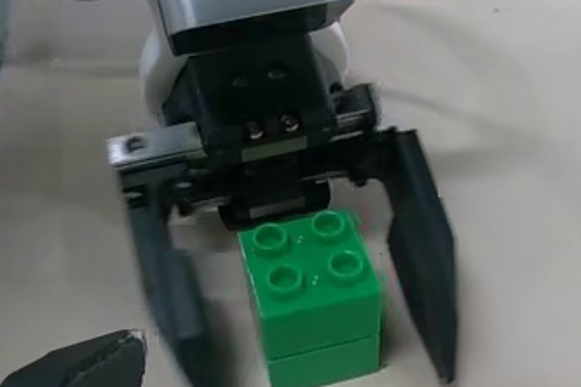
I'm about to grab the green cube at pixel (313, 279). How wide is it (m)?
about 0.030 meters

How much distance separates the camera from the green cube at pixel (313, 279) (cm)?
about 17.0 centimeters

